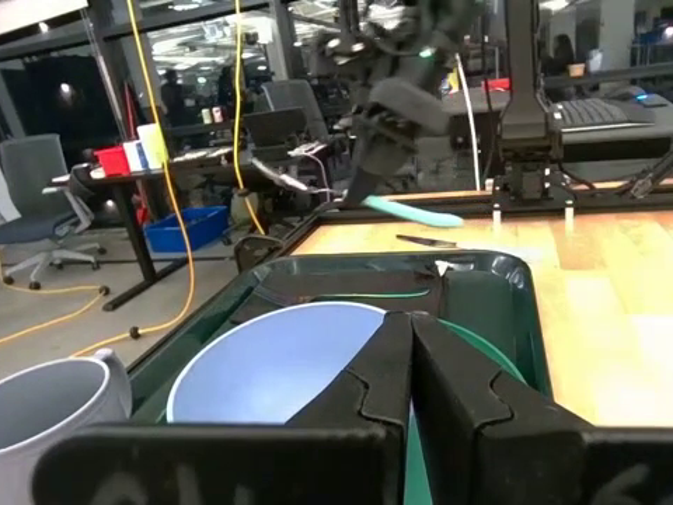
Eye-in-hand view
Question: How far into the scene is the spot at pixel (x=215, y=222), counting from the camera (inches)? Format: JSON
Answer: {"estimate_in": 141.1}

Question: Is the separation between the spot at pixel (x=82, y=436) and the camera under 2.8 inches? Format: JSON
Answer: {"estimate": true}

Question: How much distance separates the camera from the spot at pixel (x=658, y=204) (inches)? Format: JSON
Answer: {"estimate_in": 26.5}

Question: Check the photo: how much farther is the spot at pixel (x=117, y=163) than the spot at pixel (x=582, y=243) (inches)? Format: JSON
Answer: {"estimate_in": 73.1}

Question: Tell me the depth offset from the spot at pixel (x=624, y=323) to the spot at pixel (x=317, y=298). Answer in inches. Format: JSON
Answer: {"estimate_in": 5.2}

